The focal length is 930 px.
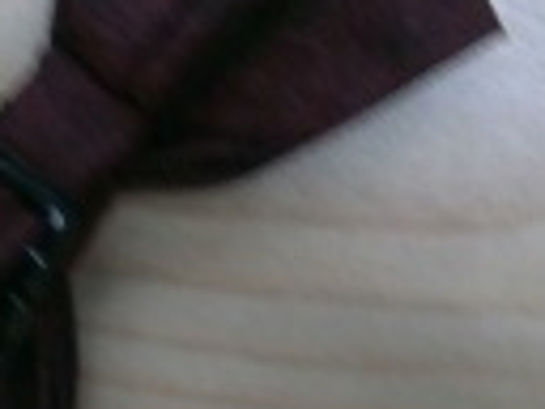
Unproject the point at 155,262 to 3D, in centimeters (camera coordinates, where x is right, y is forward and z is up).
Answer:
(-1.7, 13.5, -0.9)

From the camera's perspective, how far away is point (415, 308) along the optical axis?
0.455 ft

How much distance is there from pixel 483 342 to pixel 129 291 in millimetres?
53

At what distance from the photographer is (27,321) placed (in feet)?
0.383

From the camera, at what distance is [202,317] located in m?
0.136

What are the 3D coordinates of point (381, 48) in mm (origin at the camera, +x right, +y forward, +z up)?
(14, 124, 20)

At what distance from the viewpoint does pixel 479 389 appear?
140 millimetres

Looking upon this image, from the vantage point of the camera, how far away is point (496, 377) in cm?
14.1

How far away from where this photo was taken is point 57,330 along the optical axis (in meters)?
0.127

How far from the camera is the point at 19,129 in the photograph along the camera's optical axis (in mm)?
110

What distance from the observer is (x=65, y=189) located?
112mm

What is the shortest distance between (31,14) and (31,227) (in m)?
0.037

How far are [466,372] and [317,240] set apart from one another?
0.030 metres

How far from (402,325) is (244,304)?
0.024 meters

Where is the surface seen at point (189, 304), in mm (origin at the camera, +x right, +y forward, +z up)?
(-12, 135, -15)

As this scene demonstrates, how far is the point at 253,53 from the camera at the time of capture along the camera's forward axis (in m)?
0.121
